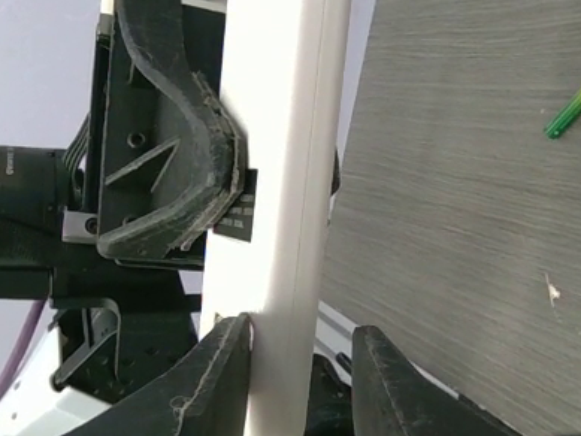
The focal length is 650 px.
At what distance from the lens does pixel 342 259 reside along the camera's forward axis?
2.206ft

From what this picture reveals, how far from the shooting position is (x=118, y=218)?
21.4 centimetres

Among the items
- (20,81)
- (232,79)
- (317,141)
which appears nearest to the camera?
(317,141)

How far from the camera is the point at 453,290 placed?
1.671 ft

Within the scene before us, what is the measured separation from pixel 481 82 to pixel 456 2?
0.292ft

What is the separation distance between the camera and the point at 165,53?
211 mm

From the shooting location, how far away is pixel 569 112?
41.8 centimetres

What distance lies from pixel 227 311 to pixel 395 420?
8.2 cm

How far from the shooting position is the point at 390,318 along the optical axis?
22.85 inches

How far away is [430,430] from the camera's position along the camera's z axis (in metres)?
0.082

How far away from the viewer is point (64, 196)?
30.1cm

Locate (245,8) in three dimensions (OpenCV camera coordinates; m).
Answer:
(-0.011, -0.053, 0.168)

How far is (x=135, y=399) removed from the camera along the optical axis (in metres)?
0.096

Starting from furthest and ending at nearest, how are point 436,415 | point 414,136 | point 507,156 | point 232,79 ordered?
point 414,136, point 507,156, point 232,79, point 436,415

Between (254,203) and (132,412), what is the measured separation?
0.068 m

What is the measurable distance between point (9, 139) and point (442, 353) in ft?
1.484

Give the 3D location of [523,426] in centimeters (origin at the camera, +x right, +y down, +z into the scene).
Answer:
(15.9, 14.2, 42.4)

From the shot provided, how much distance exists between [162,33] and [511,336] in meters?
0.332

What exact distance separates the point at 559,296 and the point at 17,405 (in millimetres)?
336

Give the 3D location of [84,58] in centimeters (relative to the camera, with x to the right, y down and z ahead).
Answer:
(-20.0, -15.4, 64.8)

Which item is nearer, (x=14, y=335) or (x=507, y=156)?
(x=507, y=156)

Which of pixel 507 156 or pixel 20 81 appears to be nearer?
pixel 507 156

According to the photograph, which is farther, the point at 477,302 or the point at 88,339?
the point at 477,302
